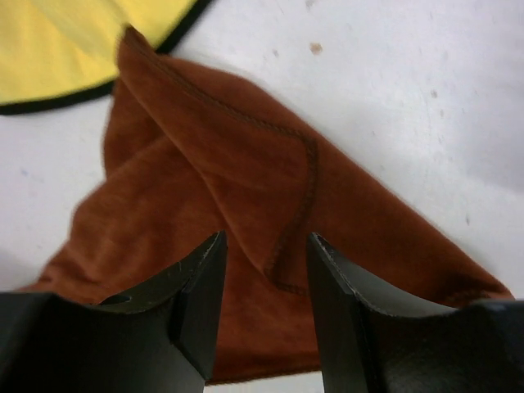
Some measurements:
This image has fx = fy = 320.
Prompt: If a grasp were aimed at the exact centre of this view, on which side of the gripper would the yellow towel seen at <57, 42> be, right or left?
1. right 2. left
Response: 2

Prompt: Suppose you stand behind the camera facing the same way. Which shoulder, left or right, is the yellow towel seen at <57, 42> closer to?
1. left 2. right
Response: 1

